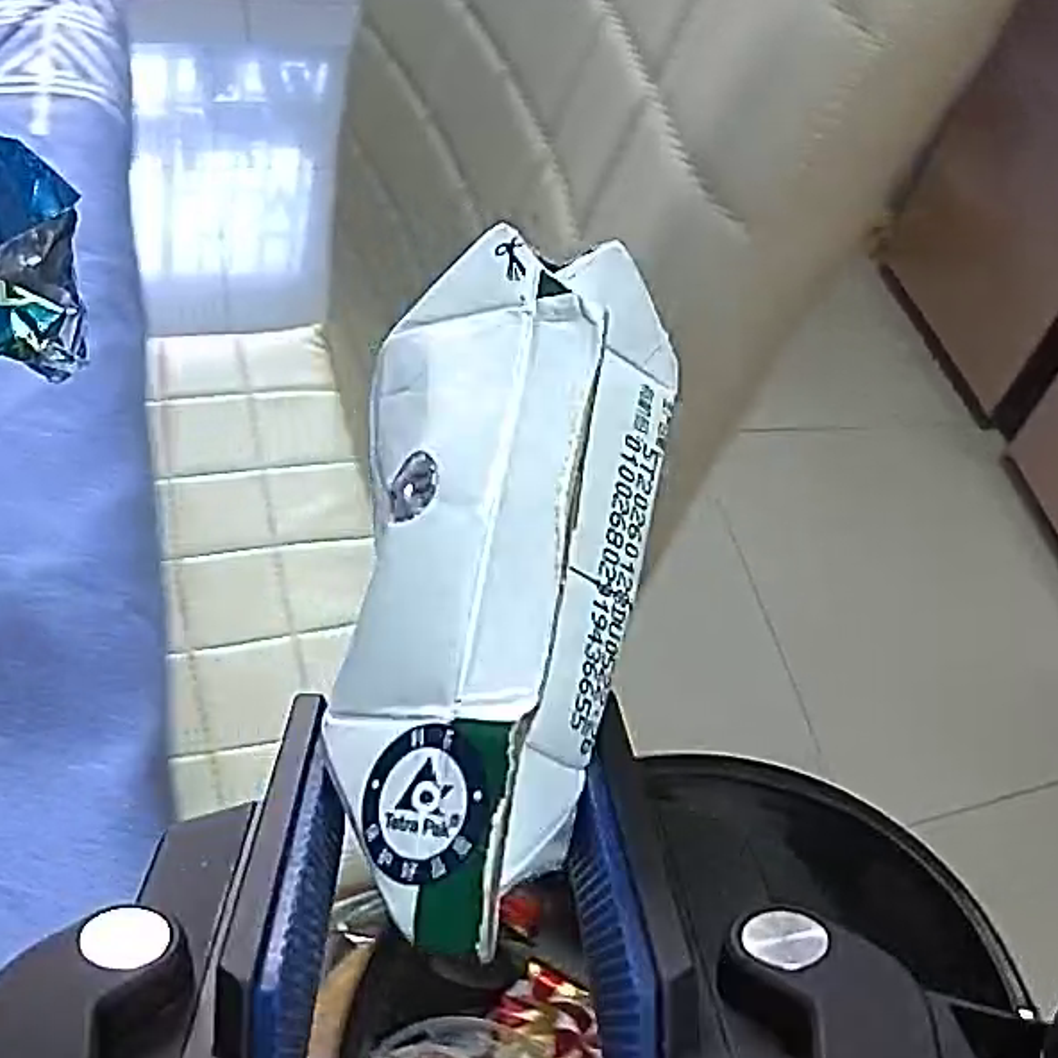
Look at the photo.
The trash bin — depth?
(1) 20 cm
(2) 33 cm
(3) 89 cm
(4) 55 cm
2
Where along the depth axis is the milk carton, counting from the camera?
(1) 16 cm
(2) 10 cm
2
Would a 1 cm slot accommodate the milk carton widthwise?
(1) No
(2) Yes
1
